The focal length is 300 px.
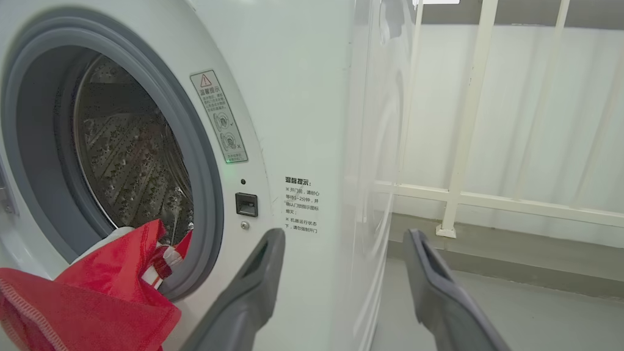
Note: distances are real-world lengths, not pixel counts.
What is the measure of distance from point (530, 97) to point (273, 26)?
1056 mm

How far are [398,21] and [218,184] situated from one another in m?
0.261

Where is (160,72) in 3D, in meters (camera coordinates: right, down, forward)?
(-0.138, -0.094, 0.282)

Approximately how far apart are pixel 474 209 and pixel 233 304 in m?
1.254

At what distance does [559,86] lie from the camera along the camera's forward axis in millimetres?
902

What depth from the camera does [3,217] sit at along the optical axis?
1.458ft

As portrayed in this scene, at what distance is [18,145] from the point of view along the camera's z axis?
39.4 cm

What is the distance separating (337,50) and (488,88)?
3.253ft

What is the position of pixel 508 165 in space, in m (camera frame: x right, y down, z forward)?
(0.704, -0.036, 1.019)

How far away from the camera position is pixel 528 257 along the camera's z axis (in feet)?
3.192

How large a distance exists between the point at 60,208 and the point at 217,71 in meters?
0.361

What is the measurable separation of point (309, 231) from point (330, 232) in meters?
0.018

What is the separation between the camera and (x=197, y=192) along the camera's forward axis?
30.1 centimetres

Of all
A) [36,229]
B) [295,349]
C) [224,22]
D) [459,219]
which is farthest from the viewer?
[459,219]

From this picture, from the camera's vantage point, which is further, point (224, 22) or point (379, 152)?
point (379, 152)

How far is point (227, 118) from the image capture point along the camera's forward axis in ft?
0.883

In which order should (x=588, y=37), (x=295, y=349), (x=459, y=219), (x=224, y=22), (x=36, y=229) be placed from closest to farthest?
(x=224, y=22) → (x=295, y=349) → (x=36, y=229) → (x=588, y=37) → (x=459, y=219)

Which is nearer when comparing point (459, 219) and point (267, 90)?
point (267, 90)

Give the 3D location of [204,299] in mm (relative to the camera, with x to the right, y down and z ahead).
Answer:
(-125, 145, 350)

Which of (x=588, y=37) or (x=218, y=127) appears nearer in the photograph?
(x=218, y=127)

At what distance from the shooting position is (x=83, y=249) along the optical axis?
433mm

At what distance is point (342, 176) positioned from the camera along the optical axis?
227 millimetres

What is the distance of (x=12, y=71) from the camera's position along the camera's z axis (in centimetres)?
35.3
